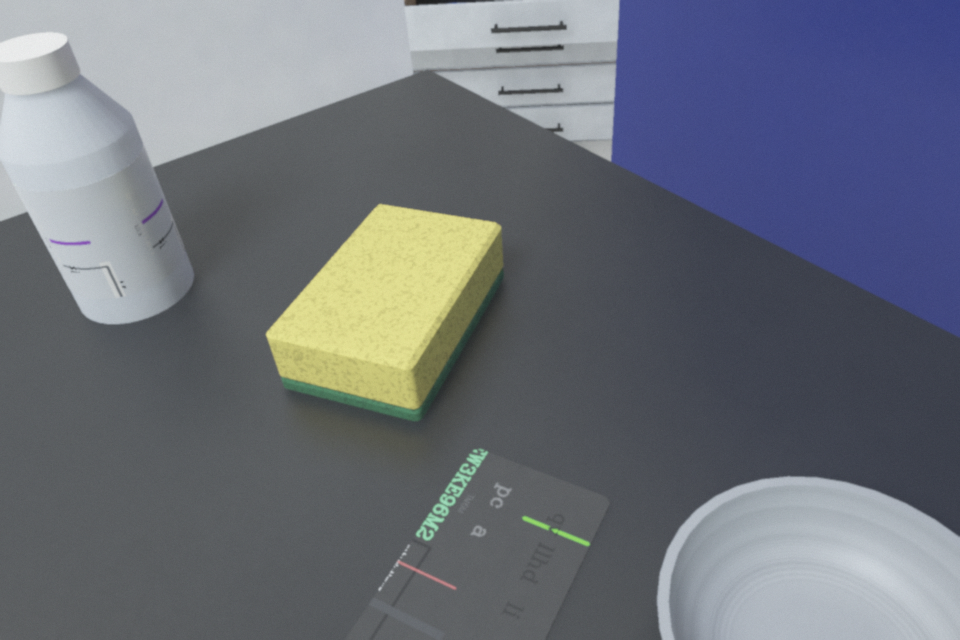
the bottle seen at x=88, y=184 depth from viewpoint: 12 inches
3D distance between the bottle seen at x=88, y=184 and the sponge seen at x=390, y=311: 5 inches
the spot at pixel x=611, y=336 to the spot at pixel x=318, y=291 dist: 5 inches
depth at the spot at pixel x=444, y=283: 12 inches
d(the spot at pixel x=336, y=255, the spot at pixel x=444, y=283): 2 inches
the spot at pixel x=734, y=450 / the spot at pixel x=751, y=623 distance: 3 inches
measured depth of the sponge seen at x=390, y=311: 12 inches
proximity winner the spot at pixel x=611, y=336 vs the spot at pixel x=737, y=525: The spot at pixel x=737, y=525
